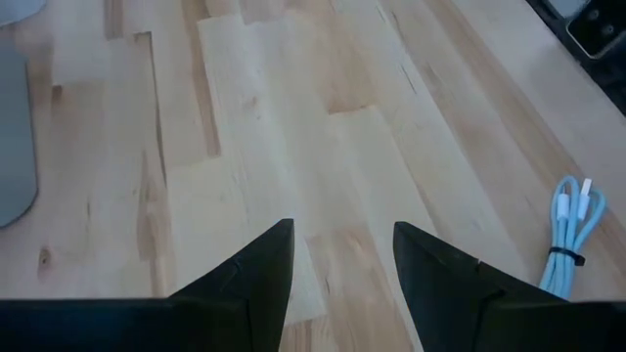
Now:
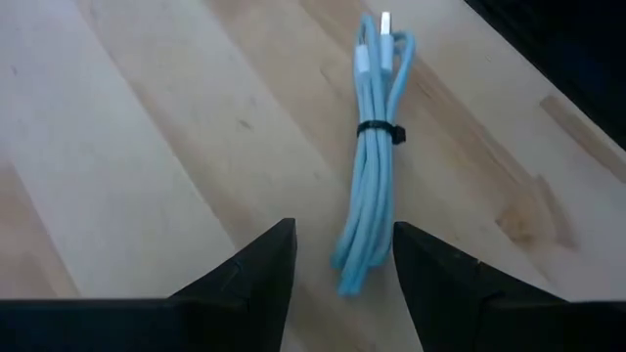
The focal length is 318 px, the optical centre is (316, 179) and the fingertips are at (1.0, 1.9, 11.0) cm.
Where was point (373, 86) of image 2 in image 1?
[567, 226]
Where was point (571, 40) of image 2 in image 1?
out of view
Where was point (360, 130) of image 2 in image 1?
[552, 250]
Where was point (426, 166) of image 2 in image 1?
[599, 287]
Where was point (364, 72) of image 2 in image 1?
[562, 215]
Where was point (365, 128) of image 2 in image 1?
[556, 251]
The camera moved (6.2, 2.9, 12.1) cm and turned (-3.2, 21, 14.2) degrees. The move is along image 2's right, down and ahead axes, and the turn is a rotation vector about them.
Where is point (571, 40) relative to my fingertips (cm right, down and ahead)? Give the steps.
In image 1: out of view, so can't triangulate
Estimated depth ≈ 18.9 cm
Right of the camera ≈ 15.4 cm
Down from the camera ≈ -8.4 cm
Offset = (right, down, depth) - fingertips = (15.4, -8.4, 18.9) - (1.0, 1.9, 11.0) = (14.4, -10.3, 7.9) cm
If I closed now, would that point be between the fingertips? no
